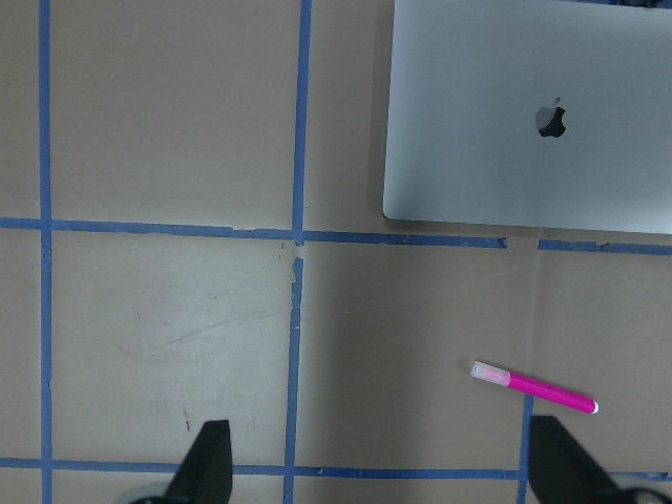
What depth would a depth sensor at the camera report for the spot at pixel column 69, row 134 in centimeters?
46.0

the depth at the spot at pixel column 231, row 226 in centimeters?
47.3

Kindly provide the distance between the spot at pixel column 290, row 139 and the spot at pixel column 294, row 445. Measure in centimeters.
30.6

